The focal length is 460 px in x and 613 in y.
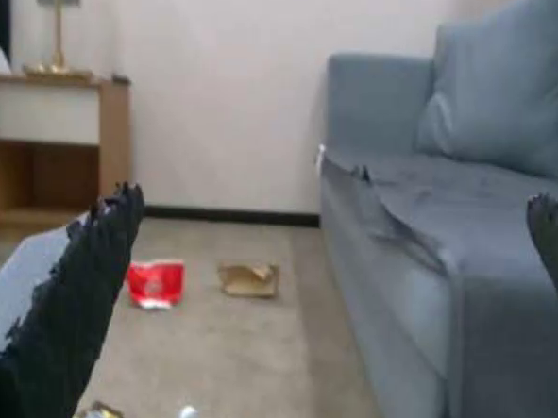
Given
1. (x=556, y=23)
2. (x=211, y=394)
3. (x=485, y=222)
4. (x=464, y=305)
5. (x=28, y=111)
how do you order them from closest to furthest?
1. (x=464, y=305)
2. (x=485, y=222)
3. (x=211, y=394)
4. (x=556, y=23)
5. (x=28, y=111)

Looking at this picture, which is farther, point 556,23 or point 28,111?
point 28,111

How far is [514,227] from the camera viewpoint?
0.684 m

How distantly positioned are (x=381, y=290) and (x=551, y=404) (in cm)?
29.2

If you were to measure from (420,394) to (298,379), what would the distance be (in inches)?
15.71

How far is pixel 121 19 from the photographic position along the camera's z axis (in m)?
1.966

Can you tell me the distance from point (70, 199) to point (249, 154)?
76.8 centimetres

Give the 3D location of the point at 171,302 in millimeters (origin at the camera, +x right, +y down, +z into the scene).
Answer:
(-296, 193, 1277)

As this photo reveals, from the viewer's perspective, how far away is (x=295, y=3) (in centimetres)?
196.8

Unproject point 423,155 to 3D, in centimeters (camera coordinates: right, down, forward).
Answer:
(55.2, -15.4, 173.8)

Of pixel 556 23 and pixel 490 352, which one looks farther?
pixel 556 23

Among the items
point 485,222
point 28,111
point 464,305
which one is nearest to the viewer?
point 464,305

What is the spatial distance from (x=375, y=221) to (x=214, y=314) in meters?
0.568

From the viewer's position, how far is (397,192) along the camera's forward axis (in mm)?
891

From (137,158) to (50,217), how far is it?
0.441 meters

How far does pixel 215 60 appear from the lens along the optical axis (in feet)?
6.540

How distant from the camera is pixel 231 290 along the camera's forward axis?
1361 mm

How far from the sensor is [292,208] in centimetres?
207.6

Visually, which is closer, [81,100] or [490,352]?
[490,352]

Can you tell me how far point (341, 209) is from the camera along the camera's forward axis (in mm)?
1205

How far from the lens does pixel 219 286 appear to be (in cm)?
142.2

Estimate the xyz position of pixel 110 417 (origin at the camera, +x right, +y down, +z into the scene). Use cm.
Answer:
(-29.6, 27.7, 82.0)

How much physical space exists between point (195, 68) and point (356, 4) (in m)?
0.724
